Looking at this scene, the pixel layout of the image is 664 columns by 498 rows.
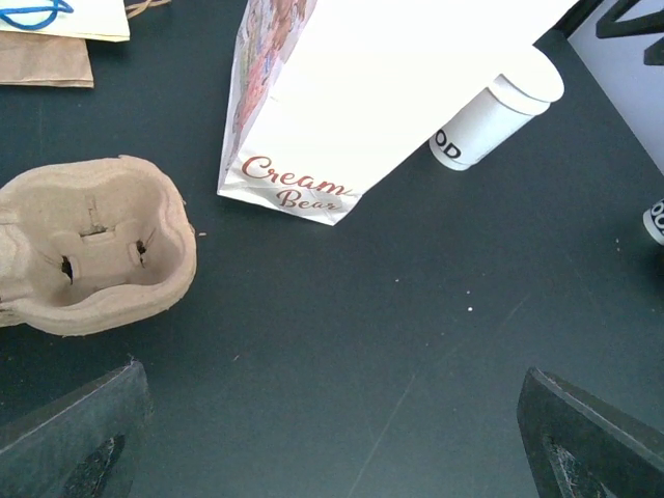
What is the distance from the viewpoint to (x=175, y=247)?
0.26 m

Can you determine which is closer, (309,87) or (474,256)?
(309,87)

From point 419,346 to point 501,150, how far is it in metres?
0.31

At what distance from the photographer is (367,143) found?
0.28 meters

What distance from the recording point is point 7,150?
0.992 feet

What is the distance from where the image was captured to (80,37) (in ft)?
1.17

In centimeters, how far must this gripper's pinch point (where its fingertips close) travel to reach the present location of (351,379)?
23.2

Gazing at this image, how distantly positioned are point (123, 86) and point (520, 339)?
44.2 cm

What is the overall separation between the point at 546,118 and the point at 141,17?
551mm

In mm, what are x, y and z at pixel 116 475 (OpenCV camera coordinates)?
(-44, 46, 82)

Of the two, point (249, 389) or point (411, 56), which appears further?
point (249, 389)

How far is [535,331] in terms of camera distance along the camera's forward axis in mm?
406

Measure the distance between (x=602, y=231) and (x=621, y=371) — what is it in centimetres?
18.8

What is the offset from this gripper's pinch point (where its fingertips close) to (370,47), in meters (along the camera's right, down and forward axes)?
(0.019, -0.142, 0.119)

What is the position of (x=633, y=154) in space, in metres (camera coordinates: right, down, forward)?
(0.487, -0.158, 0.651)

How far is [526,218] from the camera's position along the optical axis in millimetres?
480

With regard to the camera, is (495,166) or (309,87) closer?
(309,87)

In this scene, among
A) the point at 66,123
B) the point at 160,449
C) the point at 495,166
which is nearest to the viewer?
the point at 160,449

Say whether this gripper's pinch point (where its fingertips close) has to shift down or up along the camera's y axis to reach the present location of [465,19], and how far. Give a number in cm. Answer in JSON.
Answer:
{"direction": "up", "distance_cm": 15.0}

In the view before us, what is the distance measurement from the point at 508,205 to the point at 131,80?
1.385 feet

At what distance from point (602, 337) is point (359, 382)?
0.971 feet

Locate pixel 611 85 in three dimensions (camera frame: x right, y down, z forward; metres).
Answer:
(0.526, -0.313, 0.758)

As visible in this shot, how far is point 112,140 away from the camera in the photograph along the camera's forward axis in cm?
33.7

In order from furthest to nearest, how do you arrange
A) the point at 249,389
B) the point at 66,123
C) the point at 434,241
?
the point at 434,241, the point at 66,123, the point at 249,389

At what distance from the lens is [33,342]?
0.26m

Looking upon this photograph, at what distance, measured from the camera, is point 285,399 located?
11.54 inches

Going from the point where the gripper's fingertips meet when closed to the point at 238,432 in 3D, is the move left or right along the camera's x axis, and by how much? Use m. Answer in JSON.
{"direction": "left", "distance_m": 0.065}
